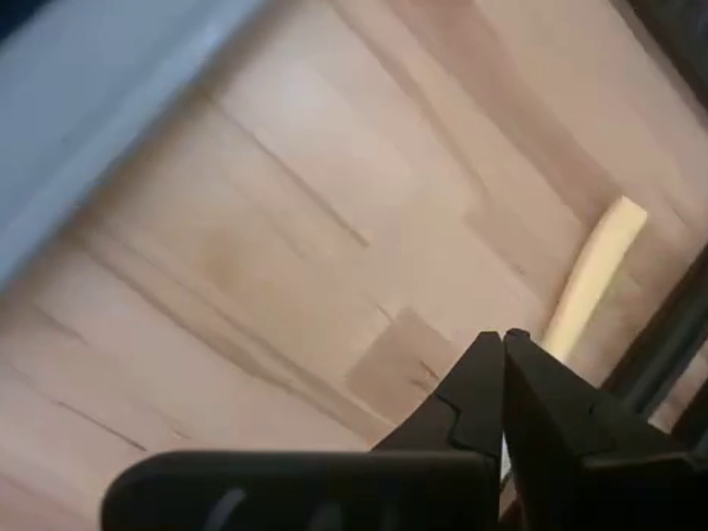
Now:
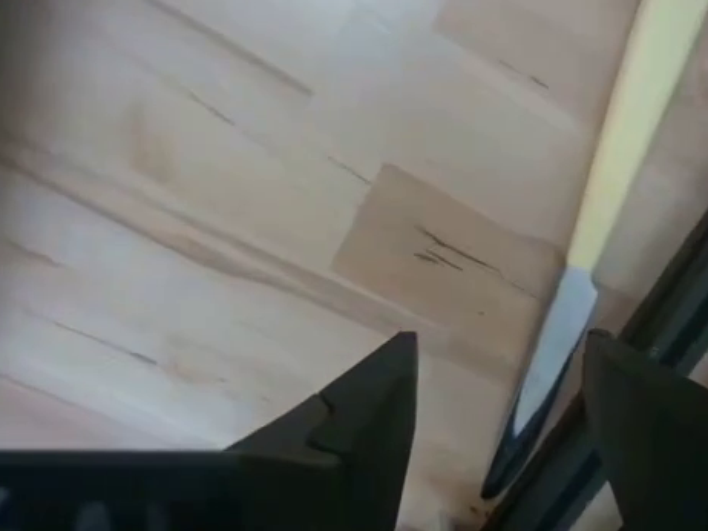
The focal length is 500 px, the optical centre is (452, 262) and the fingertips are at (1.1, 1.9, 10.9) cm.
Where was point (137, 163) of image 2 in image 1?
[209, 271]
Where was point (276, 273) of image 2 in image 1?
[291, 378]
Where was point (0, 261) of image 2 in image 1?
[20, 330]
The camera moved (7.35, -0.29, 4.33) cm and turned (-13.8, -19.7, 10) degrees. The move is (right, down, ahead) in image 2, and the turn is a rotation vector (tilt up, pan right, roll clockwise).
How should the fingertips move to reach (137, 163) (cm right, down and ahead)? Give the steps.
In image 1: (209, 271)
Lens distortion: small
Corrected for the turn = (209, 271) rotated by (13.8, 19.7, -10) degrees = (390, 178)
Disparity in x = 390 − 137 = 253 px
Pixels from centre = 390 − 452 = -62 px
Depth = (focal length × move right − pixels from centre × move ahead) ÷ disparity = (500 × 7.35 − (-62) × 4.33) ÷ 253 = (3675 − (-268.46)) ÷ 253 = 3943.46 ÷ 253 = 15.6 cm
Right of the camera = (x − centre x) × depth ÷ focal length = (137 − 452) × 15.6 ÷ 500 = -9.8 cm
Down from the camera = (y − centre y) × depth ÷ focal length = (163 − 262) × 15.6 ÷ 500 = -3.1 cm
Offset = (right, down, depth) − fingertips = (-9.8, -3.1, 15.6) − (1.1, 1.9, 10.9) = (-10.9, -5.0, 4.7) cm
Between the fingers? no
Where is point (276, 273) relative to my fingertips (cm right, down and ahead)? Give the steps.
In image 1: (291, 378)
Lens distortion: small
Corrected for the turn = (291, 378) rotated by (13.8, 19.7, -10) degrees = (481, 262)
Disparity in x = 481 − 276 = 205 px
Pixels from centre = 481 − 452 = 29 px
Depth = (focal length × move right − pixels from centre × move ahead) ÷ disparity = (500 × 7.35 − 29 × 4.33) ÷ 205 = (3675 − 125.57) ÷ 205 = 3549.43 ÷ 205 = 17.3 cm
Right of the camera = (x − centre x) × depth ÷ focal length = (276 − 452) × 17.3 ÷ 500 = -6.1 cm
Down from the camera = (y − centre y) × depth ÷ focal length = (273 − 262) × 17.3 ÷ 500 = 0.4 cm
Offset = (right, down, depth) − fingertips = (-6.1, 0.4, 17.3) − (1.1, 1.9, 10.9) = (-7.2, -1.5, 6.4) cm
Between the fingers? no
